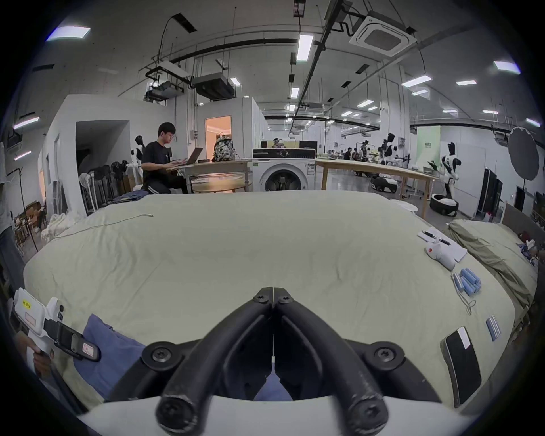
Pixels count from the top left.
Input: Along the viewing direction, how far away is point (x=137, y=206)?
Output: 0.77 m
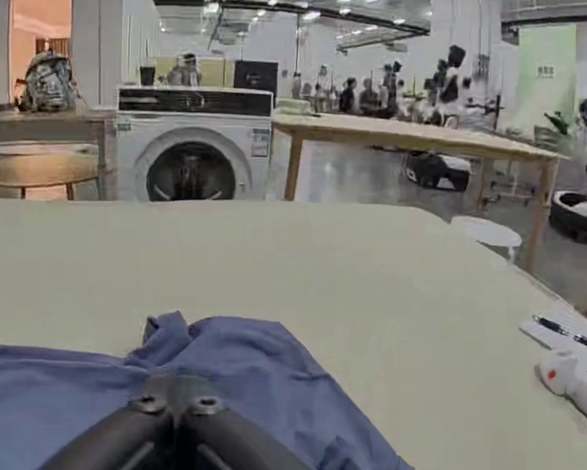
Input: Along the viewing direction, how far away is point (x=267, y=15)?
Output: 7.34 m
